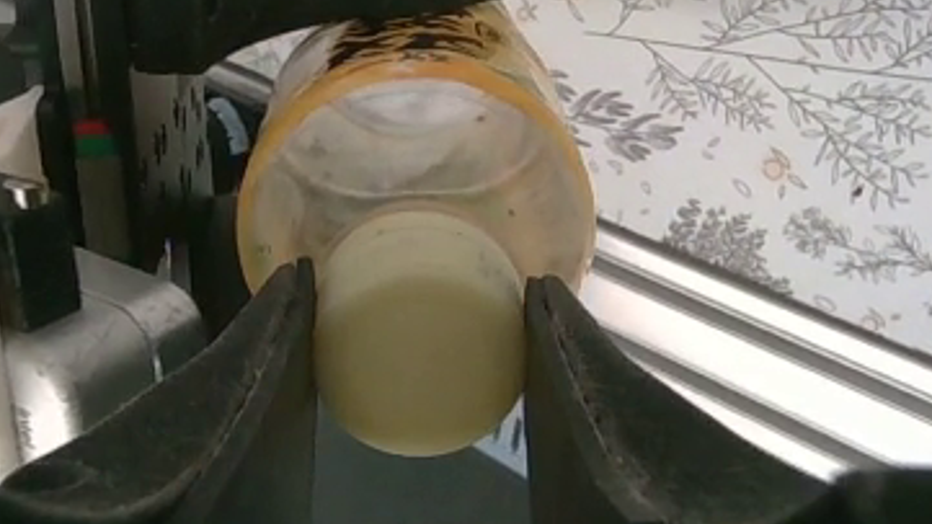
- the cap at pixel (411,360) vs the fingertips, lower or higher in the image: lower
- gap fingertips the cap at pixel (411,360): 14 millimetres
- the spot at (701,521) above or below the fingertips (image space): below
